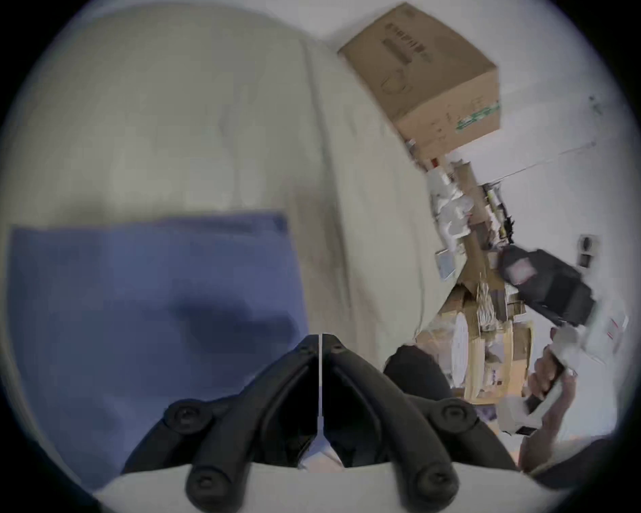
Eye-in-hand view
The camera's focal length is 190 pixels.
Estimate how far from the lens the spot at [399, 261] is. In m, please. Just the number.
0.294
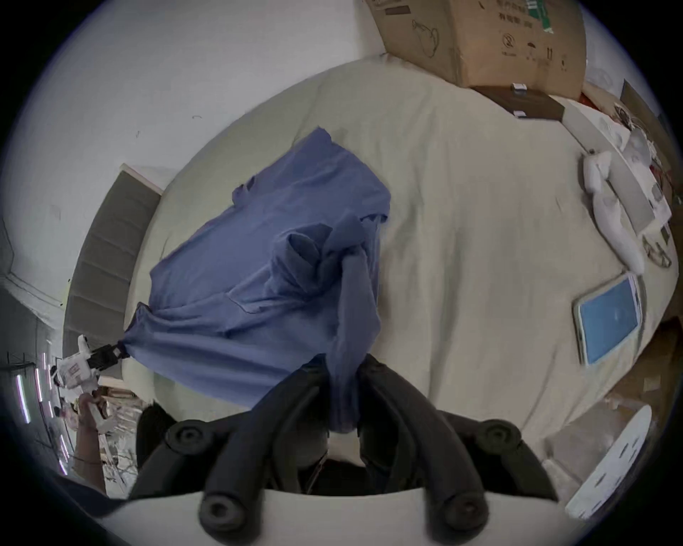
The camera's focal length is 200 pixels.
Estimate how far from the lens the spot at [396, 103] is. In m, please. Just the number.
0.297
